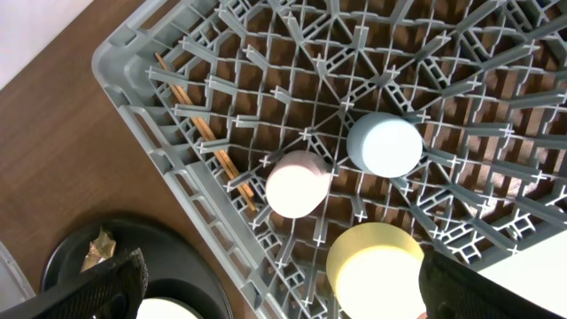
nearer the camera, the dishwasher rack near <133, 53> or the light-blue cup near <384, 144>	the light-blue cup
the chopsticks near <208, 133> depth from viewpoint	406mm
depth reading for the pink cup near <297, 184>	298mm
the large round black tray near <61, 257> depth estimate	494mm
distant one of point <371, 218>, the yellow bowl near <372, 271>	point <371, 218>
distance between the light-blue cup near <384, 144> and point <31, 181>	585mm
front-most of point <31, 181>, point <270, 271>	point <270, 271>
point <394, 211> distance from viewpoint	382mm
